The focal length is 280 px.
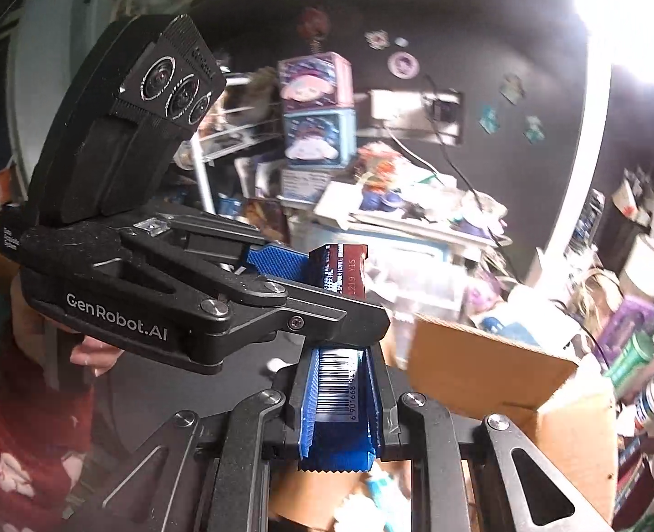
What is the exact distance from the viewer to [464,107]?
14.93 inches

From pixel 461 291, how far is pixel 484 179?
240 millimetres

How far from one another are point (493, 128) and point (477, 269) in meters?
0.25

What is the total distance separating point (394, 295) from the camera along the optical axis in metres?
0.35

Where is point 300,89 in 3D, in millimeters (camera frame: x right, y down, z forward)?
(-41, -260, 352)

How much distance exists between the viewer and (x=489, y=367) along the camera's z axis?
6.51 inches

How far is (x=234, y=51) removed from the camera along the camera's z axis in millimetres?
449

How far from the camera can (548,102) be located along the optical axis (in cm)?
30.3

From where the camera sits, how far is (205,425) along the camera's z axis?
0.07 metres

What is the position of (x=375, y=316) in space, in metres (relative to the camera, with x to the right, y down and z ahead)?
(0.021, 0.022, 0.119)

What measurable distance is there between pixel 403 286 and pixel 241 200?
0.32 m

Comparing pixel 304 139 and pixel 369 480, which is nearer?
pixel 369 480

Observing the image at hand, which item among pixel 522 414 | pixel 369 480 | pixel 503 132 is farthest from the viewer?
pixel 503 132

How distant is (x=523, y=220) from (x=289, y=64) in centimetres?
48.3

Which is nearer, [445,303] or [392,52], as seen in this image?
[445,303]

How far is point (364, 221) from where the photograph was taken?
1.226 ft

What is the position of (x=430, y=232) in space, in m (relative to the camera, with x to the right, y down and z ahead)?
(0.129, -0.043, 0.333)

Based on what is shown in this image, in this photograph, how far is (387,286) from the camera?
35.2cm

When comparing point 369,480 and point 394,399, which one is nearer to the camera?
point 394,399

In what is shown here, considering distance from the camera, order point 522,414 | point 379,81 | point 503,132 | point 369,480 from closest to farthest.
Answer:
point 522,414 < point 369,480 < point 503,132 < point 379,81

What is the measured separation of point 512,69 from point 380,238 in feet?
1.26

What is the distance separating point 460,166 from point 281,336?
16.41 inches

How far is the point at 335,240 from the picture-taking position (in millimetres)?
395
